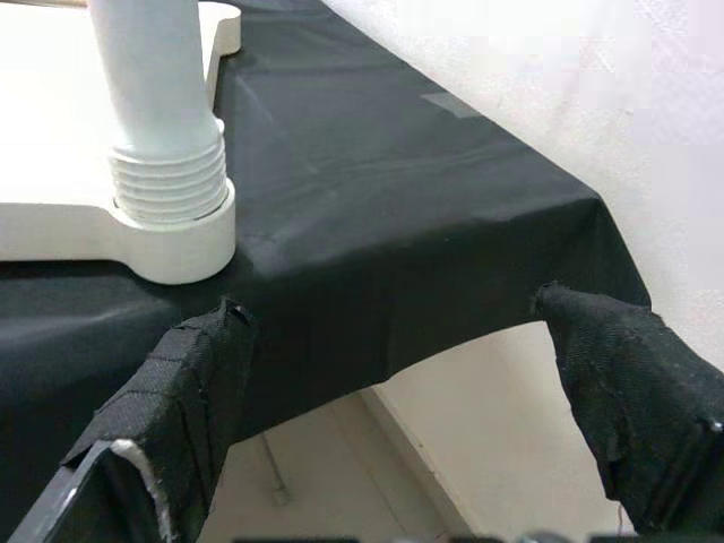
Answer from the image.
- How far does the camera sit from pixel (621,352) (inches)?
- 3.0 in
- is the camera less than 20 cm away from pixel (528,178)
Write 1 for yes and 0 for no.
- 0
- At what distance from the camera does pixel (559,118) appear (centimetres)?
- 42.9 cm
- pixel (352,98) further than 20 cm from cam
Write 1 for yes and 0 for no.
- 1
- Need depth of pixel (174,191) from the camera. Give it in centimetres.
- 22.6 cm
